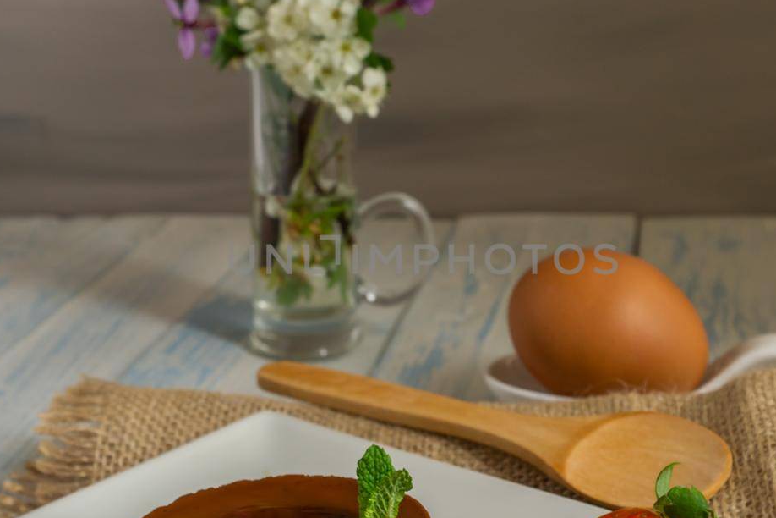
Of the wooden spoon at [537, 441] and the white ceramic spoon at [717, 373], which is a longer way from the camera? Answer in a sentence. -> Comparing the white ceramic spoon at [717, 373] and the wooden spoon at [537, 441], the more distant object is the white ceramic spoon.
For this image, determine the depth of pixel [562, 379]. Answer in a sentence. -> Along the camera's viewing axis, pixel [562, 379] is 0.620 m out.
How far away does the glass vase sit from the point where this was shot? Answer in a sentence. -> The distance from the camera to the glass vase is 0.680 m.
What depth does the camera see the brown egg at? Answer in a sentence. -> The brown egg lies at roughly 0.610 m from the camera.
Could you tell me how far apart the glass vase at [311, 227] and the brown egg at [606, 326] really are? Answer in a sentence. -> The actual distance between the glass vase at [311, 227] and the brown egg at [606, 326] is close to 0.117 m.
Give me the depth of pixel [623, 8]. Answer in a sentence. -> The estimated depth of pixel [623, 8] from the camera is 0.873 m.
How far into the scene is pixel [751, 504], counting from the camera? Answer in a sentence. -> Pixel [751, 504] is at a depth of 0.520 m.
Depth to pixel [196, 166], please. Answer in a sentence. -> The range from the camera to pixel [196, 166] is 0.916 m.
